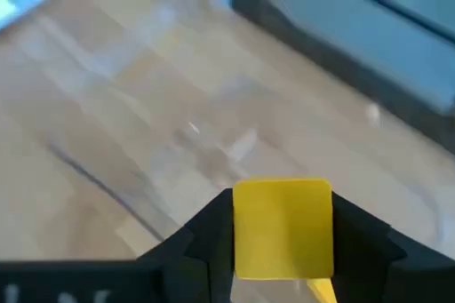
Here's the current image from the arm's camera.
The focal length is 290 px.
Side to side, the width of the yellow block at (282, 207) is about 1.2 inches.
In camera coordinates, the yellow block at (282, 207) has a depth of 3.4 inches.
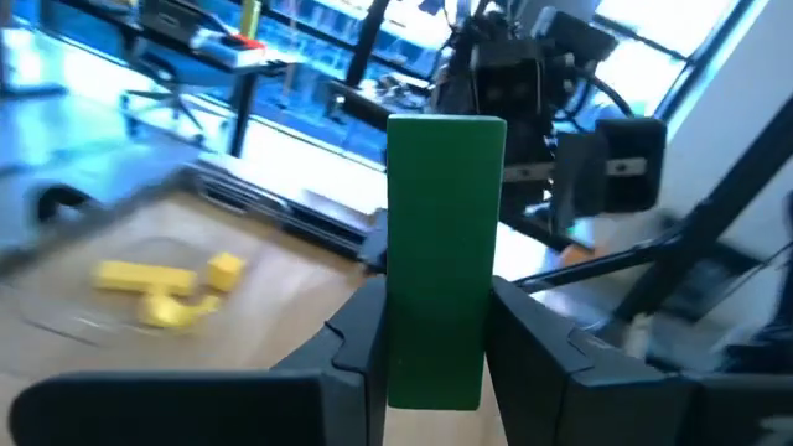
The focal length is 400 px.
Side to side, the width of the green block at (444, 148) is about 1.0 inches.
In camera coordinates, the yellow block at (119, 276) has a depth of 17.0 inches.
